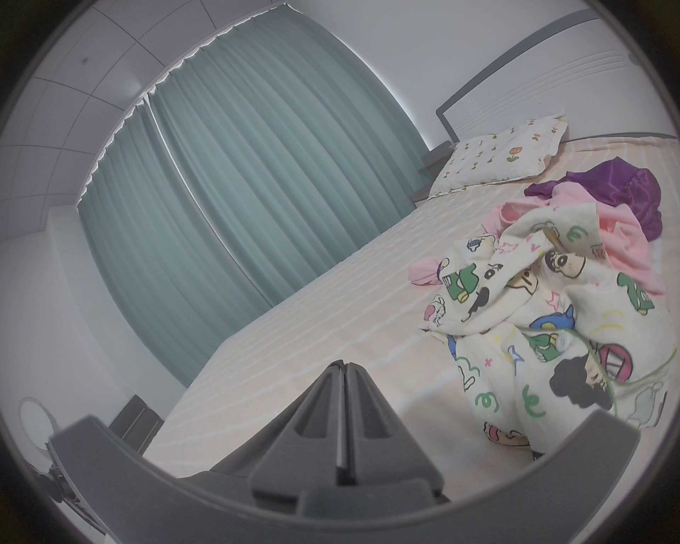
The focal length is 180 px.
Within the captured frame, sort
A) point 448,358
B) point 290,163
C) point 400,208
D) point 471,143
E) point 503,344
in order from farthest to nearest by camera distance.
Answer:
point 400,208 > point 290,163 > point 471,143 > point 448,358 > point 503,344

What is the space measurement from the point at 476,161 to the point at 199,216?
1.764 meters

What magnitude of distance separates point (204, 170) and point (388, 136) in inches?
55.91

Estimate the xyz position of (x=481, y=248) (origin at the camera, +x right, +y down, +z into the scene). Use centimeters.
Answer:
(14.9, -2.3, 16.1)

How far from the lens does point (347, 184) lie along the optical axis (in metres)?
1.230

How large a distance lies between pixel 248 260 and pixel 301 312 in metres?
0.824

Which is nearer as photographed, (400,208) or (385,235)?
(385,235)

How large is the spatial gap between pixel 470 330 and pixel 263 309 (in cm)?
146.1

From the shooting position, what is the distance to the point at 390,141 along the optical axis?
1.196 metres

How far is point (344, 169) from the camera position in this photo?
1.203 meters

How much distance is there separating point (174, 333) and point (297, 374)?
6.385 ft

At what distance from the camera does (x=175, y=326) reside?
54.45 inches

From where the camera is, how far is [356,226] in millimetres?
1301

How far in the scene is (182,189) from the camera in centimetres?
110.6

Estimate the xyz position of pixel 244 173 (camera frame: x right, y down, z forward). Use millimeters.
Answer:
(-676, -696, 1128)

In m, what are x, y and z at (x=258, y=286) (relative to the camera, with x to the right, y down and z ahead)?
(-0.609, 0.116, 1.319)

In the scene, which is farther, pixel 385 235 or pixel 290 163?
pixel 290 163

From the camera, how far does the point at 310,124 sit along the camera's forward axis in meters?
1.100

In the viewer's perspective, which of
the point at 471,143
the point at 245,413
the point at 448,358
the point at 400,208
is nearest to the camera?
the point at 448,358

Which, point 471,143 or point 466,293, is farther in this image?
point 471,143

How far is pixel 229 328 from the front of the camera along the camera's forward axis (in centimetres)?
142.9

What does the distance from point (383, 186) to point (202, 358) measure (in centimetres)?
230.6

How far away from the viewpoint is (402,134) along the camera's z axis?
1.198 meters
